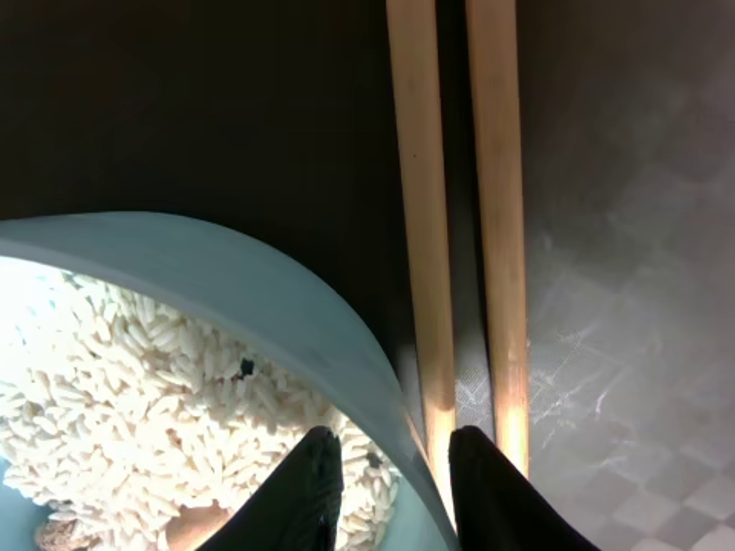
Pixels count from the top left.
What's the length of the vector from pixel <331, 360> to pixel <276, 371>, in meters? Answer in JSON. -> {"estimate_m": 0.026}
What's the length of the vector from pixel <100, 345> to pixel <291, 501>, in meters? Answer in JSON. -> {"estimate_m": 0.064}
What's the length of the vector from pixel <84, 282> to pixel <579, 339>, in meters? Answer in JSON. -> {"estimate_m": 0.104}
